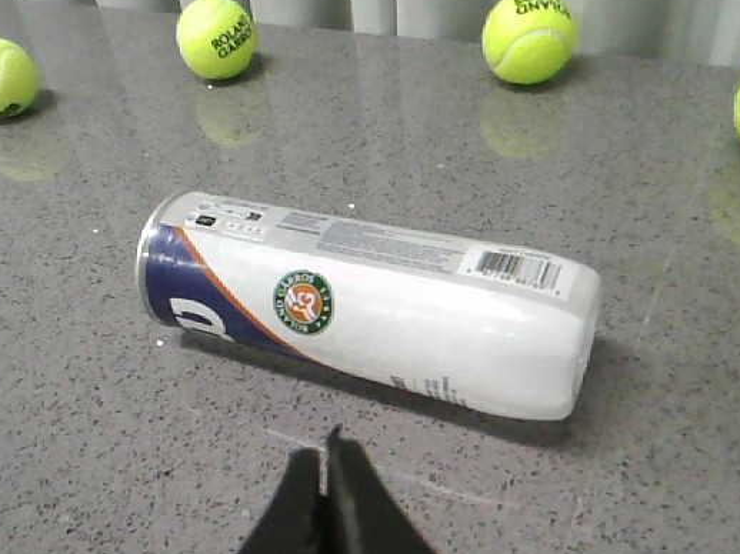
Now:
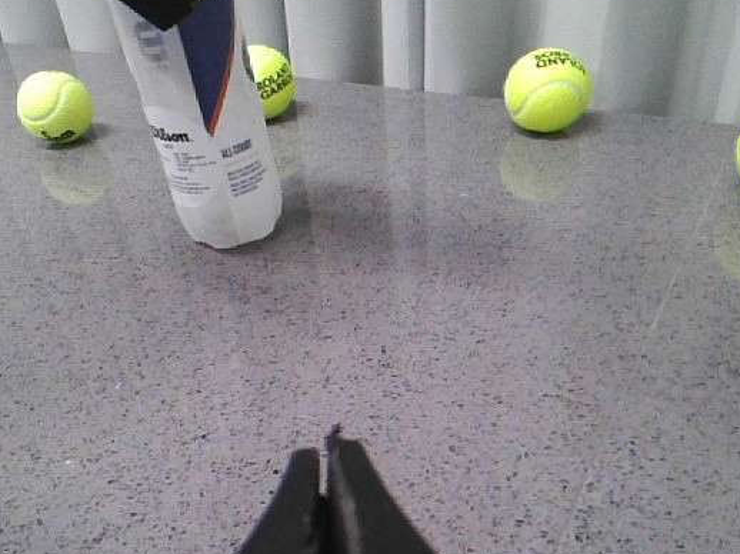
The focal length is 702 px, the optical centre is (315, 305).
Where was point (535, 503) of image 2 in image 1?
[521, 540]
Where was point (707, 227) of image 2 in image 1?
[702, 196]
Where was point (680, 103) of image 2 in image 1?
[672, 44]
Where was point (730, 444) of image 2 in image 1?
[729, 462]
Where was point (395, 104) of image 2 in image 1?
[365, 54]
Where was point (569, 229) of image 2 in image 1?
[554, 203]
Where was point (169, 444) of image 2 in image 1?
[130, 484]
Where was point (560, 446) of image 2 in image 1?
[548, 471]
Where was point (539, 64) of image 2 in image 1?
[519, 10]
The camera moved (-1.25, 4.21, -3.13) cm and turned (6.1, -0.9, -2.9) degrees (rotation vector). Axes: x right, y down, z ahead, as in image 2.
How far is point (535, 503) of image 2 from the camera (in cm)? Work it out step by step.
Same point in image 1: (521, 540)
Lens distortion: small
Corrected for the turn = (521, 540) rotated by (-6.1, 0.9, 2.9) degrees = (528, 639)
Disparity in y = 639 − 503 = 136 px
Pixels from centre = 639 − 305 = 334 px
Depth = (focal length × move down − pixels from centre × move ahead) / disparity = (702 × 4.21 − 334 × (-3.13)) / 136 = (2955.42 − (-1045.42)) / 136 = 4000.84 / 136 = 29.4 cm
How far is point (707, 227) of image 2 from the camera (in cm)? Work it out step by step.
Same point in image 1: (702, 196)
Lens distortion: small
Corrected for the turn = (702, 196) rotated by (-6.1, 0.9, 2.9) degrees = (716, 291)
Disparity in y = 291 − 227 = 64 px
Pixels from centre = 291 − 305 = -14 px
Depth = (focal length × move down − pixels from centre × move ahead) / disparity = (702 × 4.21 − (-14) × (-3.13)) / 64 = (2955.42 − 43.82) / 64 = 2911.6 / 64 = 45.5 cm
